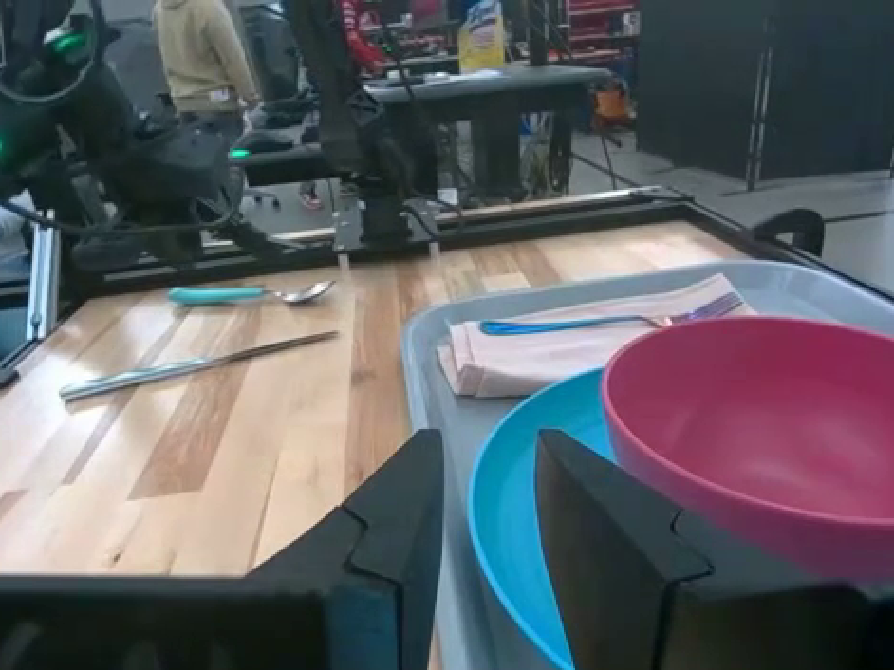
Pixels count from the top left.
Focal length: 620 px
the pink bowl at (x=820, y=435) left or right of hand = Right
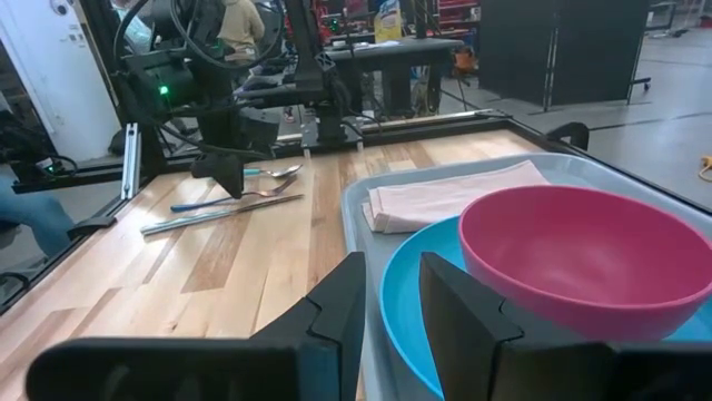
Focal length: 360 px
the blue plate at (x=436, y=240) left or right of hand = Right
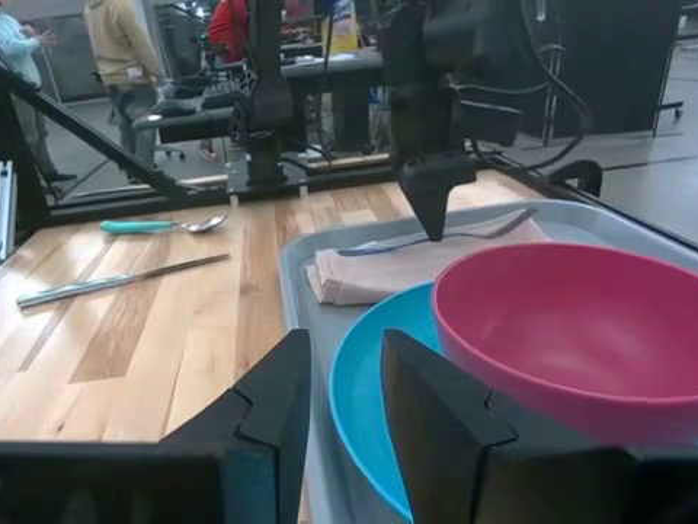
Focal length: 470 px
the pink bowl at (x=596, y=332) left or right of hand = Right
